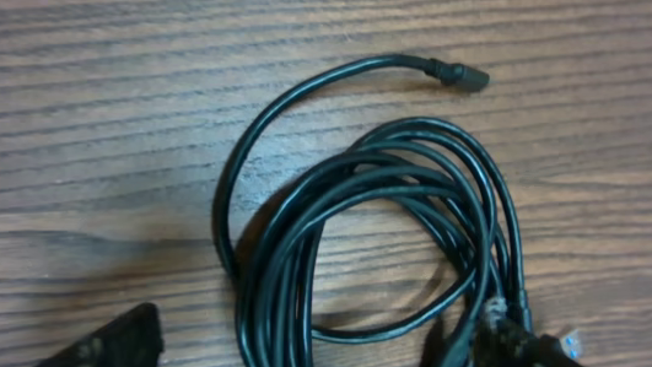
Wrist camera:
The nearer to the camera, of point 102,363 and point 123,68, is point 102,363.
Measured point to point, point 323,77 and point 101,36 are 3 inches apart.
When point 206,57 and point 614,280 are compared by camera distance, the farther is point 614,280.
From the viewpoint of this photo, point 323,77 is 6 inches away.
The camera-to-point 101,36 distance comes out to 6 inches.
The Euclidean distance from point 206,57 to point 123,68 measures 1 inch.
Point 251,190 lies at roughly 6 inches from the camera.
